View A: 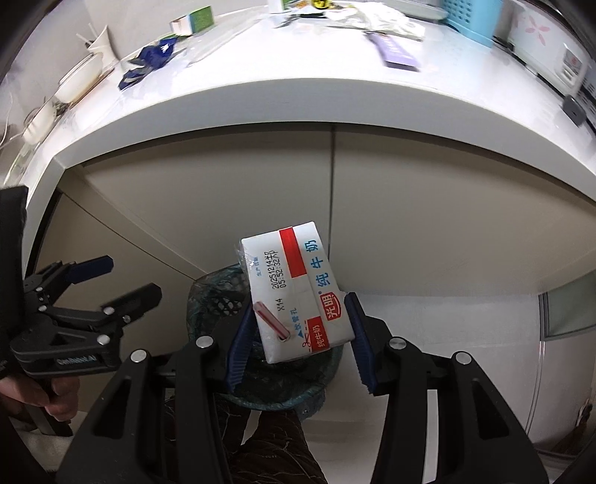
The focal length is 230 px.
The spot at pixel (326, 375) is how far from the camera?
0.319 m.
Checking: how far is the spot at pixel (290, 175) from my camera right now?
0.241 m.
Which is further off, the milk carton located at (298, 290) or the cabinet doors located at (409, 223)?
The cabinet doors.
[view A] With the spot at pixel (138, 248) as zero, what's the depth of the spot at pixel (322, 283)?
-0.334 m.
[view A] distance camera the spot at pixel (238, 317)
0.092 m.
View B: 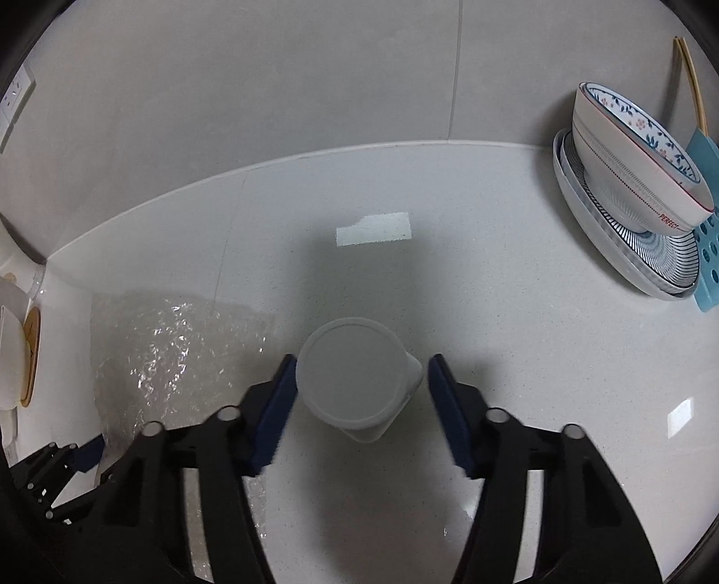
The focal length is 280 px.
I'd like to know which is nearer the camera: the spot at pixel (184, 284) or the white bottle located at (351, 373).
The white bottle located at (351, 373).
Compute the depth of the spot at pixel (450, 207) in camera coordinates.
0.186 m.
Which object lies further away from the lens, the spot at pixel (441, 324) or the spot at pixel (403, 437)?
The spot at pixel (441, 324).
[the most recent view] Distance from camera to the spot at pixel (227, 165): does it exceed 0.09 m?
Yes.
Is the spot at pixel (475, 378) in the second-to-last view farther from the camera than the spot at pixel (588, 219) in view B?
No.
